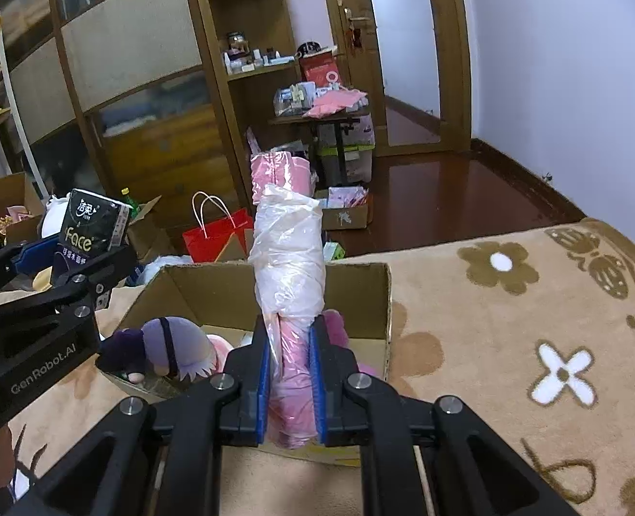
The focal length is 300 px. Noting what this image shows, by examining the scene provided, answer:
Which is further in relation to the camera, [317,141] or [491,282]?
[317,141]

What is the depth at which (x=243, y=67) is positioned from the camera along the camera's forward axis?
99.3 cm

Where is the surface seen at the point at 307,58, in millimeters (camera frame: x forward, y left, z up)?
(1305, 29, 1036)

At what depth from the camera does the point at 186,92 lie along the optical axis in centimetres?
107.0

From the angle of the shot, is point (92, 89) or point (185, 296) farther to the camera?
point (92, 89)

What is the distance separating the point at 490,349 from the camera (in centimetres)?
27.0

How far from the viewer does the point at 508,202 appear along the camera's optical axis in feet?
4.42

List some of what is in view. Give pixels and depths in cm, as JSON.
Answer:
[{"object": "purple-haired plush doll", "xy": [165, 352], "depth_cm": 21.3}, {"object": "cardboard box", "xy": [368, 294], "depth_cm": 26.5}, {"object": "red paper bag", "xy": [216, 236], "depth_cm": 83.5}]

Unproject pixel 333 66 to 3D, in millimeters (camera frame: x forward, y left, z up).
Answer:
(1357, -105, 1014)

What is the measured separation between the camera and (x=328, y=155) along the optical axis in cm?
144.9

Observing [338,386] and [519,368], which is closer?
[338,386]

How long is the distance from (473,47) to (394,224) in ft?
4.70

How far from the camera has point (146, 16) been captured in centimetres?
74.3

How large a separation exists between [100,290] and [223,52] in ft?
3.91

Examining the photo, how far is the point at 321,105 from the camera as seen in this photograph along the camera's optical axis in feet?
3.19

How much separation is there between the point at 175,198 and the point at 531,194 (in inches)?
76.90

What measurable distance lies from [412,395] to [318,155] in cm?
138.0

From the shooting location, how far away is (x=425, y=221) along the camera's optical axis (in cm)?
130.2
